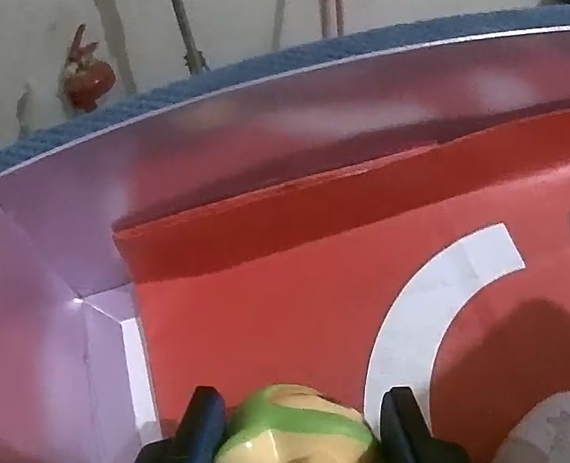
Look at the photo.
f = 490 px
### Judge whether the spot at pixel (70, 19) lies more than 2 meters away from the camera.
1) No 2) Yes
1) No

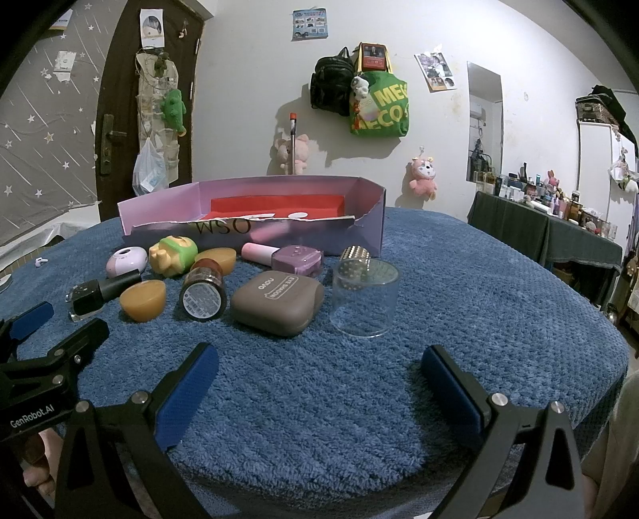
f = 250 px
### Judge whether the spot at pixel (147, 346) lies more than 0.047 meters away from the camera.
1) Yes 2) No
1) Yes

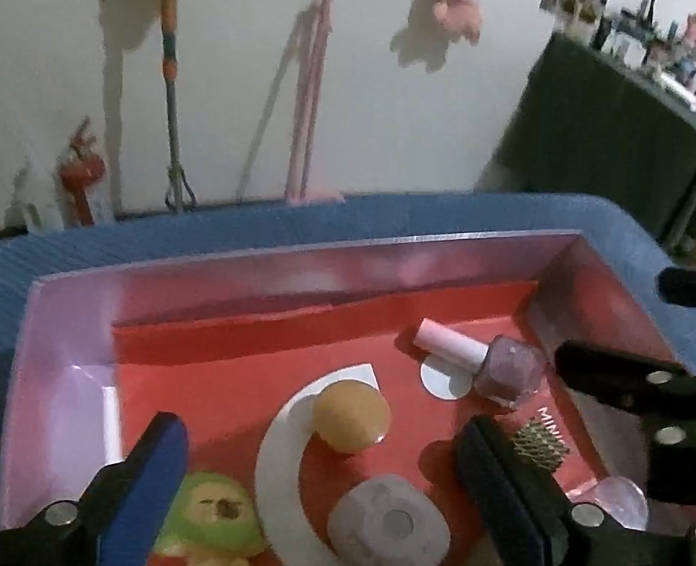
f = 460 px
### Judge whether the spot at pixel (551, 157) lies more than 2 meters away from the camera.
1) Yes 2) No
2) No

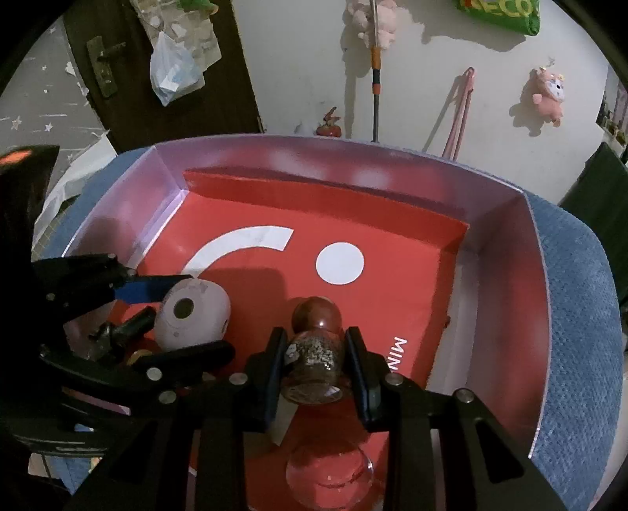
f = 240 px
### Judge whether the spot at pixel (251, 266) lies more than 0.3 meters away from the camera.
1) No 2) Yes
1) No

